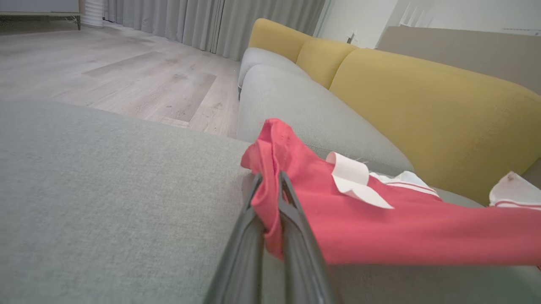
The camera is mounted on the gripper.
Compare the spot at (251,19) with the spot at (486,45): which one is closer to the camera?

Closer: the spot at (486,45)

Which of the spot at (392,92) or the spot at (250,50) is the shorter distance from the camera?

The spot at (392,92) is closer.

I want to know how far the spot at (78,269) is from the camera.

Roughly 0.13 m.

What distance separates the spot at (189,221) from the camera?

Approximately 0.19 m.

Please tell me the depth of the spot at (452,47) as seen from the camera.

About 1.01 m.

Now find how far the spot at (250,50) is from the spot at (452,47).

Around 1.70 m, point to point.

